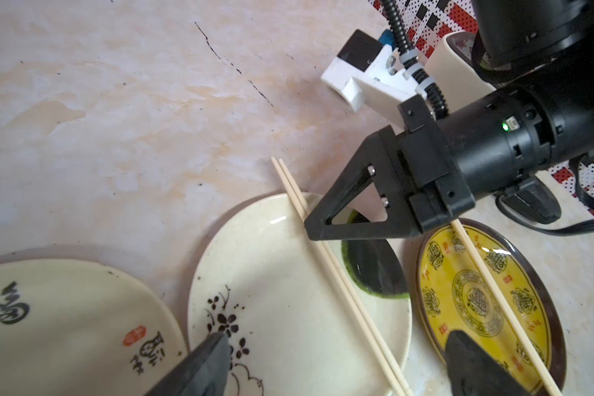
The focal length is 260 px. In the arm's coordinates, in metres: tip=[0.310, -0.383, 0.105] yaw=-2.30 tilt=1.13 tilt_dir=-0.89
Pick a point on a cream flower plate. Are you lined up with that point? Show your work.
Cream flower plate: at (283, 330)
Where the gripper would land, going straight down: (290, 369)
Error right in the image ≈ -0.007 m
Error up in the image ≈ 0.020 m
Image right, in the arm's axes = (cos(yaw), sin(yaw)) = (cos(-2.30), sin(-2.30)) = (-0.666, -0.746)
Image up, in the arm's axes = (-sin(yaw), cos(yaw)) = (0.746, -0.666)
Move = error right × image right + error up × image up = -0.007 × (-0.666, -0.746) + 0.020 × (0.746, -0.666) = (0.020, -0.008) m
Goal = tip + move = (0.310, -0.383) + (0.020, -0.008) = (0.330, -0.391) m
Length of the move = √(0.020² + (-0.008)²) = 0.022 m
Lined up (within 0.02 m)? 0.022 ≥ 0.02, so no
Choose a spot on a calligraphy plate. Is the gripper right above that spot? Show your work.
Calligraphy plate: at (41, 330)
Where the gripper would land, going straight down: (290, 369)
Error right in the image ≈ -0.130 m
Error up in the image ≈ 0.012 m
Image right, in the arm's axes = (cos(yaw), sin(yaw)) = (cos(-2.30), sin(-2.30)) = (-0.666, -0.746)
Image up, in the arm's axes = (-sin(yaw), cos(yaw)) = (0.746, -0.666)
Move = error right × image right + error up × image up = -0.130 × (-0.666, -0.746) + 0.012 × (0.746, -0.666) = (0.096, 0.089) m
Goal = tip + move = (0.310, -0.383) + (0.096, 0.089) = (0.406, -0.294) m
Length of the move = √(0.096² + 0.089²) = 0.131 m
Lined up (within 0.02 m)? 0.131 ≥ 0.02, so no
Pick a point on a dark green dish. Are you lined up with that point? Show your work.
Dark green dish: at (374, 265)
Where the gripper would land, going straight down: (290, 369)
Error right in the image ≈ 0.061 m
Error up in the image ≈ 0.069 m
Image right, in the arm's axes = (cos(yaw), sin(yaw)) = (cos(-2.30), sin(-2.30)) = (-0.666, -0.746)
Image up, in the arm's axes = (-sin(yaw), cos(yaw)) = (0.746, -0.666)
Move = error right × image right + error up × image up = 0.061 × (-0.666, -0.746) + 0.069 × (0.746, -0.666) = (0.011, -0.091) m
Goal = tip + move = (0.310, -0.383) + (0.011, -0.091) = (0.321, -0.474) m
Length of the move = √(0.011² + (-0.091)²) = 0.092 m
Lined up (within 0.02 m)? 0.092 ≥ 0.02, so no
